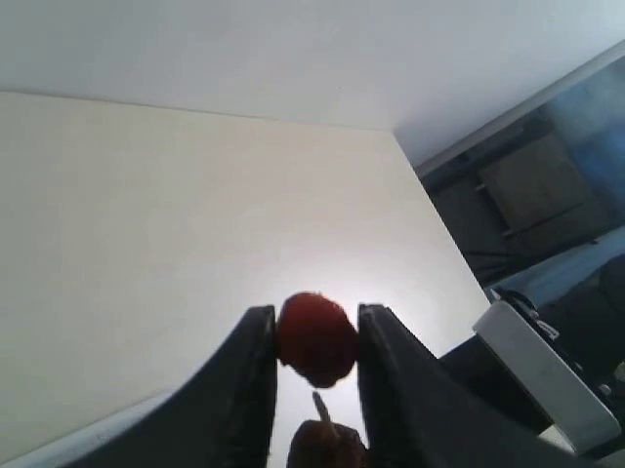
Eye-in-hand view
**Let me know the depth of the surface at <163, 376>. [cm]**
around 33.3 cm

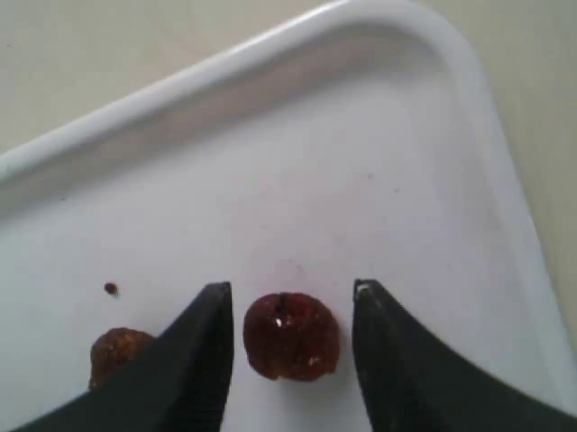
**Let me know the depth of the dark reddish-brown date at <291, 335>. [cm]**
around 12.6 cm

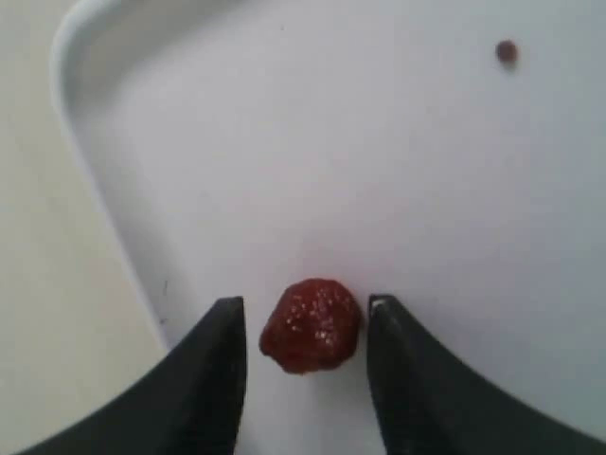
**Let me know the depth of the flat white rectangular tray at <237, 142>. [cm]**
around 13.0 cm

